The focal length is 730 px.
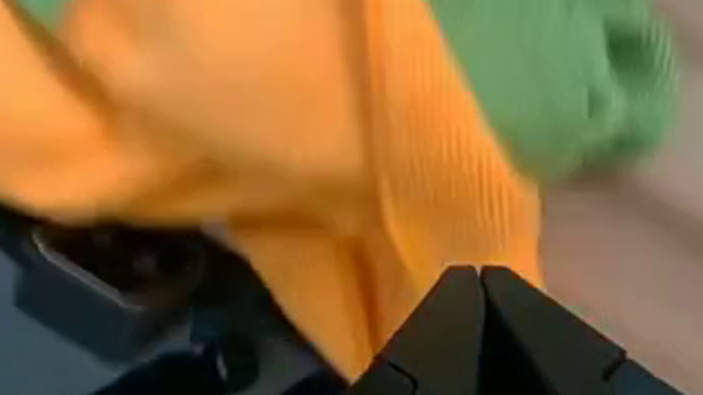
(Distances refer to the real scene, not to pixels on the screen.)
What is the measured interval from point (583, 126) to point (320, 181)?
0.07 meters

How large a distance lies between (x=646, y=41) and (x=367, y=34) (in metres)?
0.09

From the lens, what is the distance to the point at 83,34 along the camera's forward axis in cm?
21.5

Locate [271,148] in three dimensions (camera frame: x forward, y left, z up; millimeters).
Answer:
(192, 20, 13)

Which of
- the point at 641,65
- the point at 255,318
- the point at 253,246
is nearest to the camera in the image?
the point at 641,65

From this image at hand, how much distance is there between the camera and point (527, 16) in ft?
0.58

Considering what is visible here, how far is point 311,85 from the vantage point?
0.602 ft

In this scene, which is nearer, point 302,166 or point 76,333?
point 302,166

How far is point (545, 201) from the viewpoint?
9.30 inches

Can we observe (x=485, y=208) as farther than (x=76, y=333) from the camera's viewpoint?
No

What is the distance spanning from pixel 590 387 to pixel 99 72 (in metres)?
0.19

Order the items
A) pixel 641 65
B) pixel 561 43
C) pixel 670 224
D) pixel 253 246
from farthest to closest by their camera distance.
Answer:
pixel 253 246 → pixel 670 224 → pixel 641 65 → pixel 561 43

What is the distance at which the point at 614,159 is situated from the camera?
8.78 inches

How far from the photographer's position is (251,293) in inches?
10.82

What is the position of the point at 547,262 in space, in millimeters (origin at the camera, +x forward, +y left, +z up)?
(241, -67, -22)

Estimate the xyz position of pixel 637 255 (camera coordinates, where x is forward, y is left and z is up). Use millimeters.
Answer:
(231, -94, -19)

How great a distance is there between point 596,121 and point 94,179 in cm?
15.4

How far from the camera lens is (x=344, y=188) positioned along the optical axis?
190 millimetres

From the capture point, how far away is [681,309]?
23.2cm

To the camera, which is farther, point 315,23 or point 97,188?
point 97,188

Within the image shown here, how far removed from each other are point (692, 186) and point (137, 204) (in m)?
0.18

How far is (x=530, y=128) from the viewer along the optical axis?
0.570 ft
